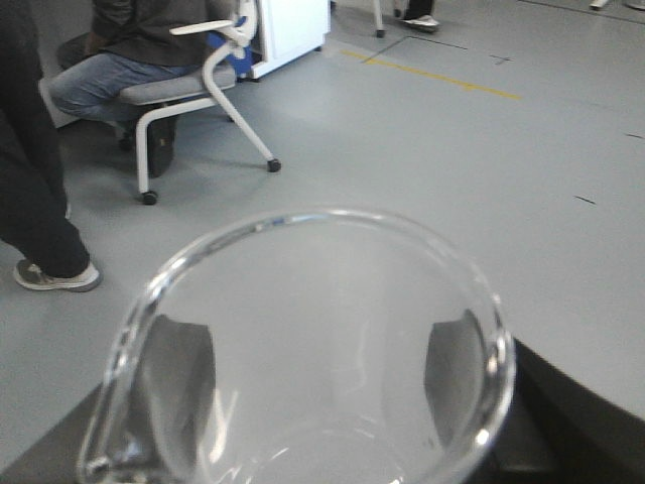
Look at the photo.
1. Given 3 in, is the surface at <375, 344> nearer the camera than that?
no
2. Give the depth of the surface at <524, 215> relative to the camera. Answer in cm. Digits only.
178.6
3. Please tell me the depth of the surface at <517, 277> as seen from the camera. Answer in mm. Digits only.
1546
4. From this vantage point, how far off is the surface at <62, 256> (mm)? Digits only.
1422
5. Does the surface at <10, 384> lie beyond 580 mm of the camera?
yes
